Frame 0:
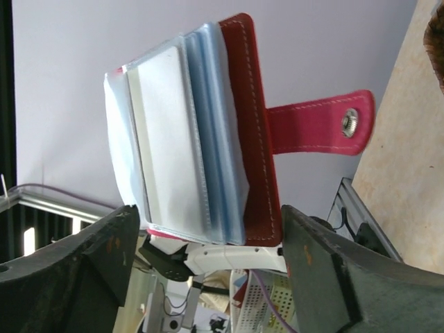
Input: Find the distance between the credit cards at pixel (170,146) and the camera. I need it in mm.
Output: 141
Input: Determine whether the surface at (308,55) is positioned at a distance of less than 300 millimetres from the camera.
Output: no
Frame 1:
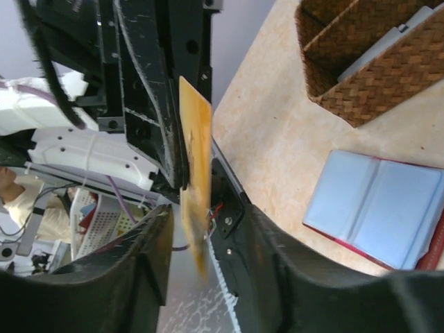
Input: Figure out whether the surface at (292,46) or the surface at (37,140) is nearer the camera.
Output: surface at (37,140)
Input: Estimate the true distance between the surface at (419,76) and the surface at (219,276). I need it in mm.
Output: 395
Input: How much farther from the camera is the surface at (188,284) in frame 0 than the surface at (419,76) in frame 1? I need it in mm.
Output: 564
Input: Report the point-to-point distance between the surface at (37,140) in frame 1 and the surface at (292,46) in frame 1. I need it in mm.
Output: 464
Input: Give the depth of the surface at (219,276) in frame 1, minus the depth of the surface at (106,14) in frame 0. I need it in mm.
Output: -208
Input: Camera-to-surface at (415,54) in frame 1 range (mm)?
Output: 274
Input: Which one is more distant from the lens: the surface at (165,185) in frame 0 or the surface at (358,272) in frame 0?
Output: surface at (165,185) in frame 0
